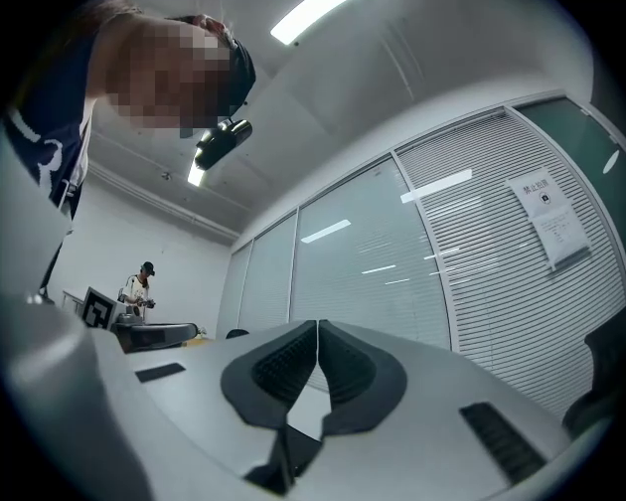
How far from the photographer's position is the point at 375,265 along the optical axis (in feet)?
2.769

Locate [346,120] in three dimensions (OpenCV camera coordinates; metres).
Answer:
(0.463, -1.838, 1.703)

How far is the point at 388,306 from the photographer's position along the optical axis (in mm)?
713

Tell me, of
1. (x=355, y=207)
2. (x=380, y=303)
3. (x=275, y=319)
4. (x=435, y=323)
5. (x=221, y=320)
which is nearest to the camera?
(x=435, y=323)

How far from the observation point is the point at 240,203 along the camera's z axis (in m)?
3.365

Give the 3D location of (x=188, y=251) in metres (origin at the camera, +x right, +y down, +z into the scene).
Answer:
(-2.567, 0.039, 2.601)

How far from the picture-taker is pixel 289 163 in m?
2.407

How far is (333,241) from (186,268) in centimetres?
302.2

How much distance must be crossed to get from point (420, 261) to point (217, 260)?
3.524 meters

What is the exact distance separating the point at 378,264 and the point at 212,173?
11.395 feet

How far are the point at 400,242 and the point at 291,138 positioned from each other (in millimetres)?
2277

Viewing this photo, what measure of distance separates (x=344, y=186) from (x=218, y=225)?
8.703 ft

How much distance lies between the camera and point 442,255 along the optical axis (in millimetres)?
591

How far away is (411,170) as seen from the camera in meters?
0.847

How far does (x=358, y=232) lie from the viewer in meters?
1.014

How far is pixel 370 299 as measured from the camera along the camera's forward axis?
79.7 centimetres

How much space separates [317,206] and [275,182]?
69.25 inches

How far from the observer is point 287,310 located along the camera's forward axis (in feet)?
4.016

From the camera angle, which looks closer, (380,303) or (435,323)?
(435,323)

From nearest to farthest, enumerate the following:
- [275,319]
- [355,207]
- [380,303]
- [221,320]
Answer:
[380,303], [355,207], [275,319], [221,320]

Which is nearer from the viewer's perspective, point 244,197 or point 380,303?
point 380,303

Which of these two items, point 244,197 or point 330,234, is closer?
point 330,234

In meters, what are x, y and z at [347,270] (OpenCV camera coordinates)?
(0.226, 0.135, 0.972)
